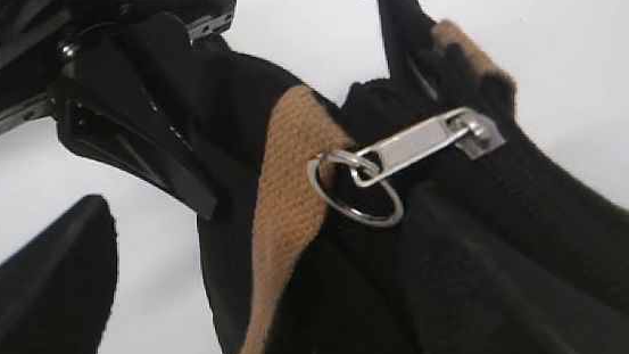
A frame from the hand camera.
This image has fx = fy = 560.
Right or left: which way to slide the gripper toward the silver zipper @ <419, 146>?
right
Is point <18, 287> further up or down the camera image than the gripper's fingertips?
down
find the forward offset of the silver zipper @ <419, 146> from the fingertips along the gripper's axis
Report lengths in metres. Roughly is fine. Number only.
0.01
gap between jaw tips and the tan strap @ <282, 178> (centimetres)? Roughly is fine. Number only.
3
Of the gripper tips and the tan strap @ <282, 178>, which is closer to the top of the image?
the tan strap @ <282, 178>
